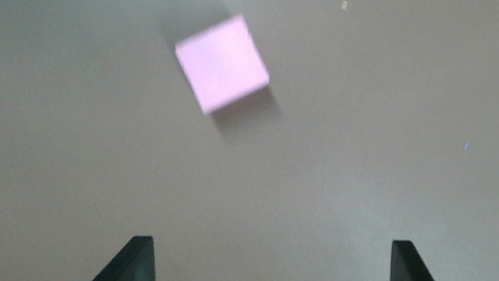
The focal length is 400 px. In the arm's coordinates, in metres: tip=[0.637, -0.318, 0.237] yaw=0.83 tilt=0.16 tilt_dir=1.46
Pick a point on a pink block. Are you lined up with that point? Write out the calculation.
Pink block: at (219, 59)
Spot straight below the gripper: (257, 173)
Offset right in the picture: about -0.031 m
Offset up in the picture: about 0.105 m
Picture right, in the arm's axes = (cos(yaw), sin(yaw)) = (cos(0.83), sin(0.83)) = (0.675, 0.738)
Picture up, in the arm's axes = (-sin(yaw), cos(yaw)) = (-0.738, 0.675)
Move = offset right * picture right + offset up * picture up = -0.031 * (0.675, 0.738) + 0.105 * (-0.738, 0.675) = (-0.098, 0.048) m
Target = tip + move = (0.637, -0.318) + (-0.098, 0.048) = (0.539, -0.270) m
Length of the move = sqrt((-0.098)^2 + 0.048^2) = 0.109 m
Lined up (within 0.02 m)? 0.109 >= 0.02, so no
